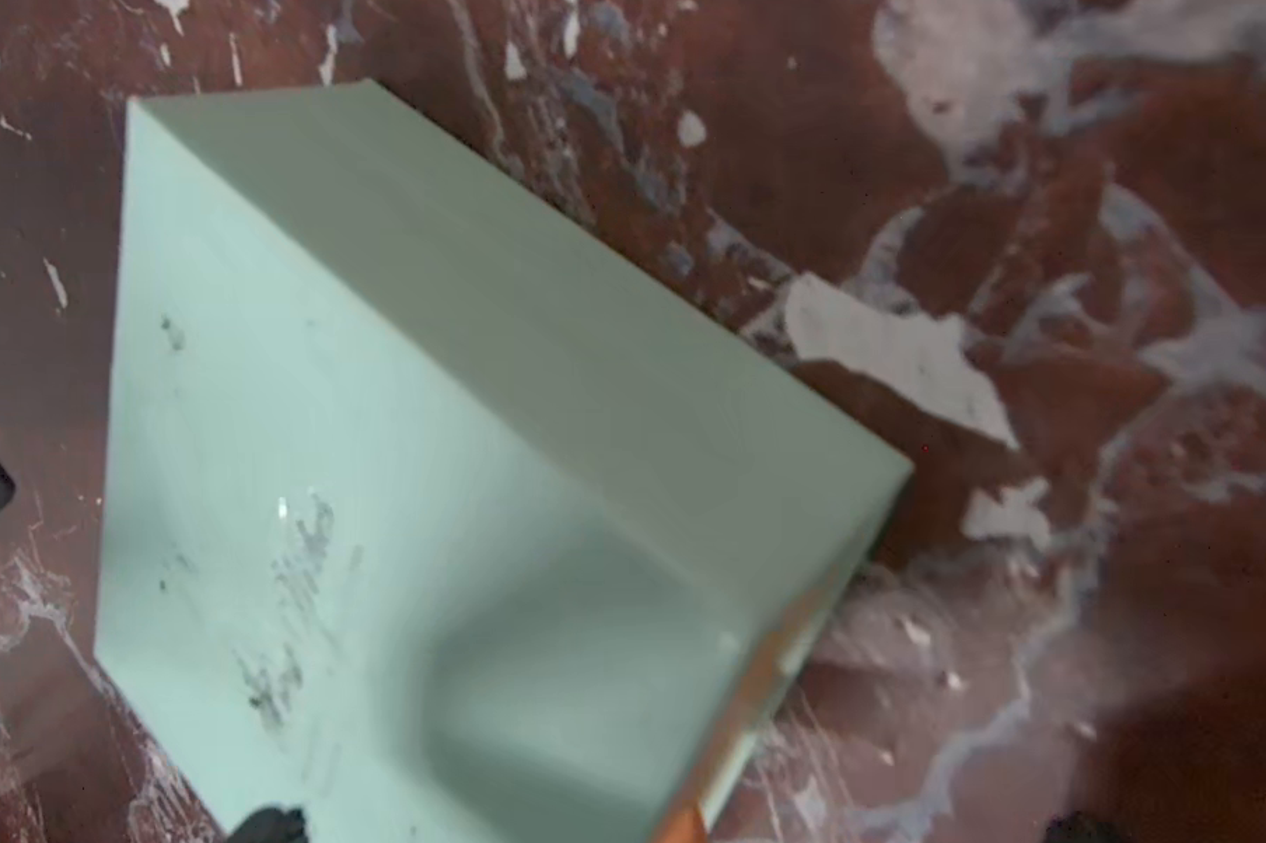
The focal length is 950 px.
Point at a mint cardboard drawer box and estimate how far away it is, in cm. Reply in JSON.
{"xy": [492, 525], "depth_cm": 8.8}
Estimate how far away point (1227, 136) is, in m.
0.080
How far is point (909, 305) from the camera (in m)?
0.099
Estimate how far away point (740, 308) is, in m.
0.111
